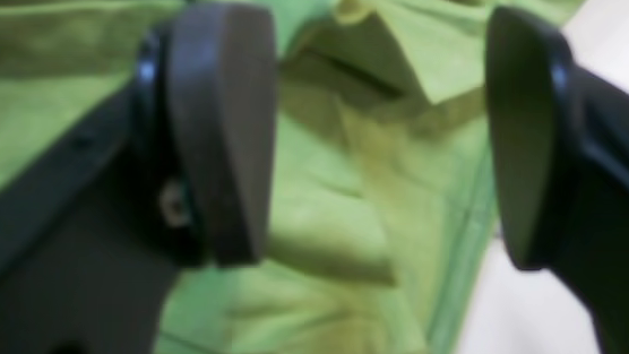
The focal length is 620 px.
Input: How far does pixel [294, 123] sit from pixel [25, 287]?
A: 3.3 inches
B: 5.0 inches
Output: B
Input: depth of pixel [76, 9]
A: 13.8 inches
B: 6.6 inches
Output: B
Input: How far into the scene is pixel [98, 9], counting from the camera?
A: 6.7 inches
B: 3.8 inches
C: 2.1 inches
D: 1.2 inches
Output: A
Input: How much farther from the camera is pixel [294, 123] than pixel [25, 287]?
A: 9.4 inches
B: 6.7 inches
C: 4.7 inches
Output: C
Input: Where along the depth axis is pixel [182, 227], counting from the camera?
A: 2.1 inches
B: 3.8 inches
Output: B
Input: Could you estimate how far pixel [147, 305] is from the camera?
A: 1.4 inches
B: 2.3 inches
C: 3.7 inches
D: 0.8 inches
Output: C
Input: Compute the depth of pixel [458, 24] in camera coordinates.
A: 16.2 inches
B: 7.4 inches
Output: B
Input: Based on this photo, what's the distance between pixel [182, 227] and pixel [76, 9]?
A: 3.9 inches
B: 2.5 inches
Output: A
